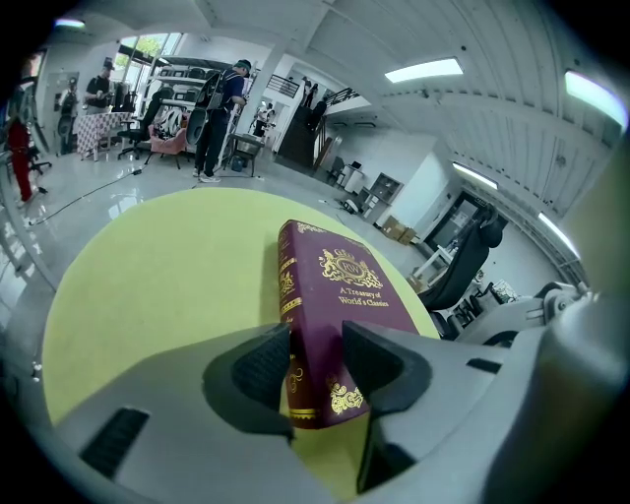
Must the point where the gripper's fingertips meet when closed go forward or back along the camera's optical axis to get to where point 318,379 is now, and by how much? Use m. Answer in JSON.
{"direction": "back", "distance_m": 0.021}

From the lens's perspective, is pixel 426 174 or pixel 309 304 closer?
pixel 309 304

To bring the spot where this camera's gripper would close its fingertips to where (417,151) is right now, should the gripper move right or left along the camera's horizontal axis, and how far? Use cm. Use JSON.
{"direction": "right", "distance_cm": 249.8}

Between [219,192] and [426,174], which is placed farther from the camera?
[426,174]

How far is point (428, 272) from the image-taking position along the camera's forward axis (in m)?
3.150

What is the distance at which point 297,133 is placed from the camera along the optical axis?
4.258 meters

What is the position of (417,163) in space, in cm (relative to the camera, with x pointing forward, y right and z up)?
(277.8, 244.3, 207.0)

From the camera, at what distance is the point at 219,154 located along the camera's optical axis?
62.02 inches

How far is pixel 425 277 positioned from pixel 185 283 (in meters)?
3.680

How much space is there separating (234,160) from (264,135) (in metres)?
3.261

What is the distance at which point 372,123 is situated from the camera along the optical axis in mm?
3459

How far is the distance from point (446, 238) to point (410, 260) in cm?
252.3

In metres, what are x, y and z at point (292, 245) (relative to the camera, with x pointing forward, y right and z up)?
(0.172, -0.025, 0.007)

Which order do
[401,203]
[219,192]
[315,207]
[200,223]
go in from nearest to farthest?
[200,223] < [219,192] < [315,207] < [401,203]

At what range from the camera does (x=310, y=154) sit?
4.856m

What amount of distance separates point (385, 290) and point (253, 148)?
3.271 meters

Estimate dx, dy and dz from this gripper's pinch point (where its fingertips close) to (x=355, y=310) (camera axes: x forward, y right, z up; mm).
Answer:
(33, 35, -8)

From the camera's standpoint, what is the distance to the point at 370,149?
4.025 m

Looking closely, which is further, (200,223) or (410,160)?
(410,160)

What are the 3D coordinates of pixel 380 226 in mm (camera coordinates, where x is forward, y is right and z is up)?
(3718, 1757, 652)

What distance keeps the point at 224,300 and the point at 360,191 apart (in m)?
4.397

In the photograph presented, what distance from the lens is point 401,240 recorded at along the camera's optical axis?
12.429 ft

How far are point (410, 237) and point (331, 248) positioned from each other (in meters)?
4.567

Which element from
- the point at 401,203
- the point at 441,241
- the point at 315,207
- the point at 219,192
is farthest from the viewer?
the point at 441,241

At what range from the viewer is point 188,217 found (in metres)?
0.174

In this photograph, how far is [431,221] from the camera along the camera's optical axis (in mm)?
4130

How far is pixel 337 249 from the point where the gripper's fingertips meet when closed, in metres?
0.116
